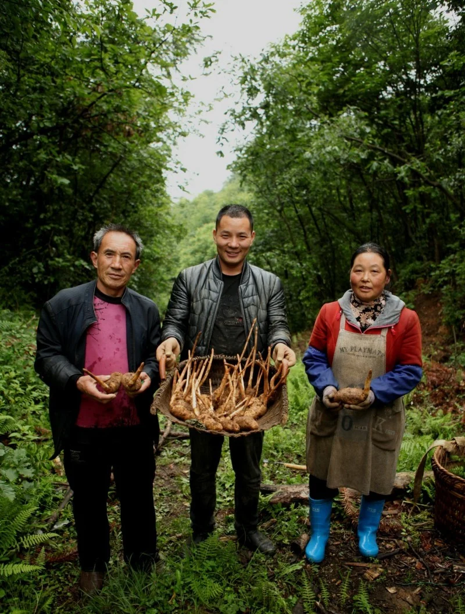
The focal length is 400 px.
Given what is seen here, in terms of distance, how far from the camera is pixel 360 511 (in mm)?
3012

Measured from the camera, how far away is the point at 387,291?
2.71m

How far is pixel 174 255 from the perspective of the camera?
21.6 meters

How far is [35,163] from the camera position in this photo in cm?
733

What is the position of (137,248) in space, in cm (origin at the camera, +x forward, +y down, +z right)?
(264, -38, -63)

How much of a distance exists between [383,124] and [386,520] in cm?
966

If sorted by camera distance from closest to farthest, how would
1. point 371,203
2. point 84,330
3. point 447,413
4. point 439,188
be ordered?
point 84,330, point 447,413, point 439,188, point 371,203

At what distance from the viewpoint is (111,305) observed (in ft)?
8.35

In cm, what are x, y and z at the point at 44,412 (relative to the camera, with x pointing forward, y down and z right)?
(480, 126, -226)

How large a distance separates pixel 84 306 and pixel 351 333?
1.74 metres

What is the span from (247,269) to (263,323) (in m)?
0.42

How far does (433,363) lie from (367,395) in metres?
5.16

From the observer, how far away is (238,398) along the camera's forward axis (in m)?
2.97

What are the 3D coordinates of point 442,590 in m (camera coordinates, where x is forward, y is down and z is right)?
(2.65, 1.88, 1.39)

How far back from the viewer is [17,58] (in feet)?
18.9

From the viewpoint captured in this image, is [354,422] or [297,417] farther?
[297,417]

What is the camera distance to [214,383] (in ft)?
10.5

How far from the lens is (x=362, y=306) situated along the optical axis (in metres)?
2.74

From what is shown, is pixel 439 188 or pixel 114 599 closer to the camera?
pixel 114 599

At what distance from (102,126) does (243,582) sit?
25.9 feet

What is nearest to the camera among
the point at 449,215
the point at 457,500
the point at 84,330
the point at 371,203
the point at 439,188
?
the point at 84,330

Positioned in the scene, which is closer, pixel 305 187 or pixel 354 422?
pixel 354 422

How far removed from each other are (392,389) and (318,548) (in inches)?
53.6
